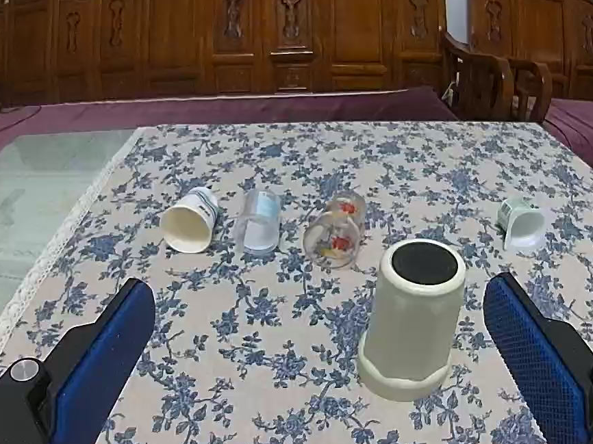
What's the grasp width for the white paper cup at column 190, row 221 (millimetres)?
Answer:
89 mm
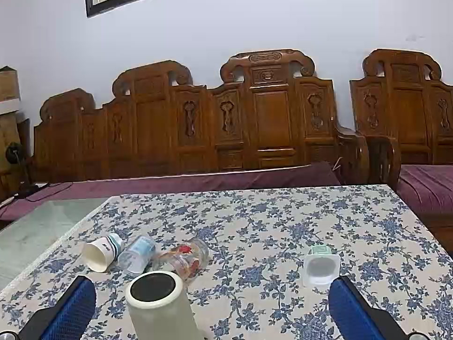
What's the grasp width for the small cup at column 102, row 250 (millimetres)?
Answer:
62 mm
